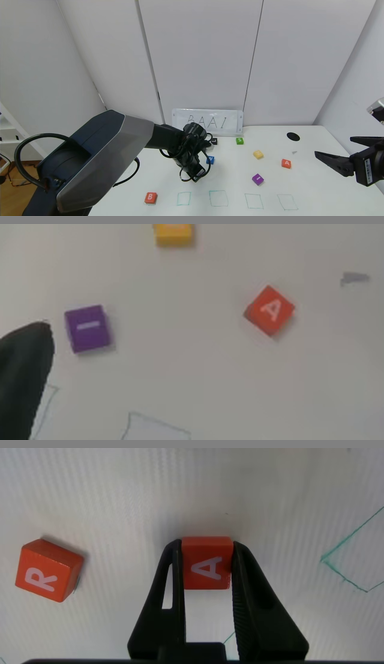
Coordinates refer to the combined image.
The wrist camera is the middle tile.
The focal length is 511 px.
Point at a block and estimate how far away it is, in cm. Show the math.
Position in the image: (270, 310)
Endpoints: (255, 298), (286, 325)
Apparent size = √((286 − 255)² + (325 − 298)²) = 41 px
True size ≈ 3.3 cm
Depth = focal length × true size / apparent size = 511 × 3.3 / 41 = 41.1 cm
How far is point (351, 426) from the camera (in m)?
0.419
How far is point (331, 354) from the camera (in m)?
0.433
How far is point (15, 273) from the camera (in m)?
0.409
